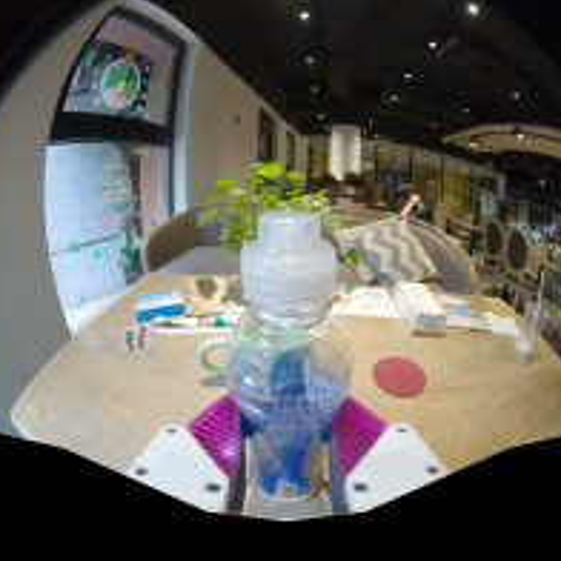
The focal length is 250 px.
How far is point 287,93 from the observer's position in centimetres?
374.1

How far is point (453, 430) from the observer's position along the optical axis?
218 mm

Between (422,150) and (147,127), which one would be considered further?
(422,150)

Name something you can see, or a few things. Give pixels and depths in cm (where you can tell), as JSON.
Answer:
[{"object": "round wooden table", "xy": [95, 390], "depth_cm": 26.2}, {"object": "red coaster", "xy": [399, 379], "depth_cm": 32.6}, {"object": "water bottle", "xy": [287, 362]}, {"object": "leafy plant", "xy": [261, 196], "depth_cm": 52.4}]

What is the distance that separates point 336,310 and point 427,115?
5.230 metres

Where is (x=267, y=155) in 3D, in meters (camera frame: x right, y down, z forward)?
(-0.229, -2.110, 3.861)

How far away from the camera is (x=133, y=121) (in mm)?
1084

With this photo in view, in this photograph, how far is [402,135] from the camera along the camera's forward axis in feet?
15.451

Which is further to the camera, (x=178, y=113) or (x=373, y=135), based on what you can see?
(x=373, y=135)

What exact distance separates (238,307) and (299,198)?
26.5 centimetres

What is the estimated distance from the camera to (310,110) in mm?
4247

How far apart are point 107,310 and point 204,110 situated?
2025 mm

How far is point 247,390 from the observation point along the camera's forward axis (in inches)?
3.59

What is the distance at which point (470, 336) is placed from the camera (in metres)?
0.421

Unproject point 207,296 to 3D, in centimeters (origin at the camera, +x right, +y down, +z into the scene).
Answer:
(-15.7, 3.3, 52.2)

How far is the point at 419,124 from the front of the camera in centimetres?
404.1

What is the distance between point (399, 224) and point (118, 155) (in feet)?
5.680

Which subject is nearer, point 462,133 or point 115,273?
point 115,273
